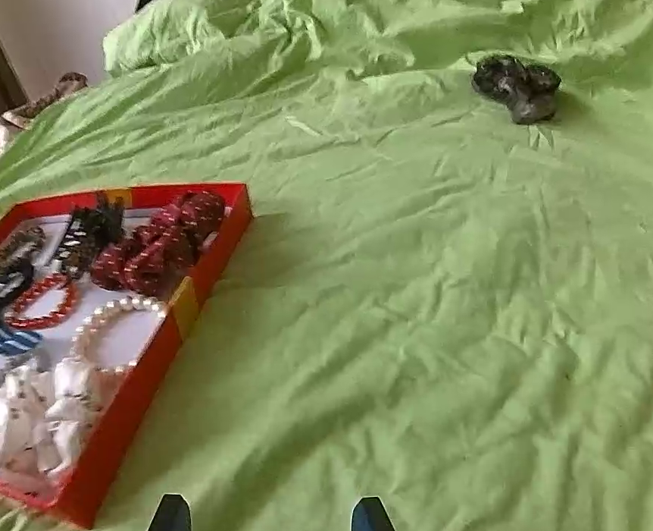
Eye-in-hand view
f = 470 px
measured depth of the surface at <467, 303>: 26.4cm
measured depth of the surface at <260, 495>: 18.0cm
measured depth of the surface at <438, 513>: 16.5cm
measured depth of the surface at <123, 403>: 20.3cm
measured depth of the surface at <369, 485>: 18.0cm
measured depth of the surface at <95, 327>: 27.3cm
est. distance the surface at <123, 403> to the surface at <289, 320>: 10.5cm
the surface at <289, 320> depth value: 26.7cm
